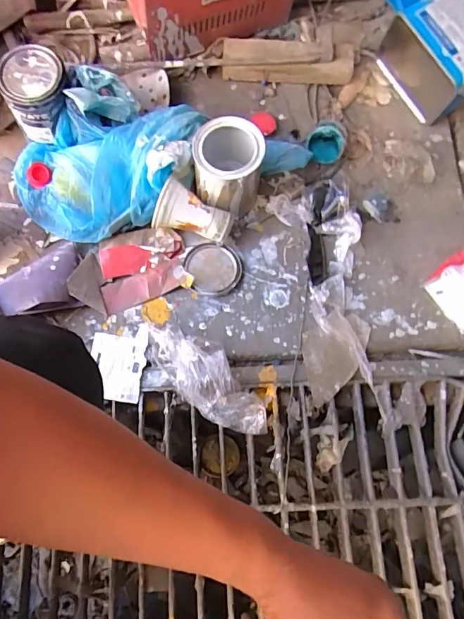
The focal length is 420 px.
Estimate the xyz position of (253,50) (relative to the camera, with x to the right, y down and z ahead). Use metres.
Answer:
(0.035, -0.473, 0.792)

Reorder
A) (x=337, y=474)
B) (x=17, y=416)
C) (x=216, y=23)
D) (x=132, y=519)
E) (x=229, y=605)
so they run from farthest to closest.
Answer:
(x=216, y=23), (x=337, y=474), (x=229, y=605), (x=132, y=519), (x=17, y=416)

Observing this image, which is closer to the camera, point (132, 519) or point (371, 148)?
point (132, 519)

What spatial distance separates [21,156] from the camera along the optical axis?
0.708m

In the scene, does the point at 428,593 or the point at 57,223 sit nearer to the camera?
the point at 428,593

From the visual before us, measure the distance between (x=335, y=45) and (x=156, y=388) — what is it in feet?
2.306

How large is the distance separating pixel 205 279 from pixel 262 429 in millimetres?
260

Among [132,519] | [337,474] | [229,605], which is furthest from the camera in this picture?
[337,474]

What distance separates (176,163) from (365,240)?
354 mm

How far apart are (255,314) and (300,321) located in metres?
0.073

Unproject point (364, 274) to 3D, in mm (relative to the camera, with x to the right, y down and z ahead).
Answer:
(221, -58, 743)

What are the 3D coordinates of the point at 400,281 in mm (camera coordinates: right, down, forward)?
(280, -46, 742)

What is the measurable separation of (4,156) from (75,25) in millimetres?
297

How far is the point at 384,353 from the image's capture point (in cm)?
70.4

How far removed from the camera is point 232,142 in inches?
28.41

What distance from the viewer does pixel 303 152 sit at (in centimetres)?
75.8

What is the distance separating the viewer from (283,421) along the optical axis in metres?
0.664

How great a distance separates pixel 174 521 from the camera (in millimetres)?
269

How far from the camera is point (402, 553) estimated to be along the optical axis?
62.0cm

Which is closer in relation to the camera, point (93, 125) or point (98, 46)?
point (93, 125)

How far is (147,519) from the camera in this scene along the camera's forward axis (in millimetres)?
263

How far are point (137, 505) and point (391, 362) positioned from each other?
0.534 meters

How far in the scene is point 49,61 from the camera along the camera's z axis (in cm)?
65.2
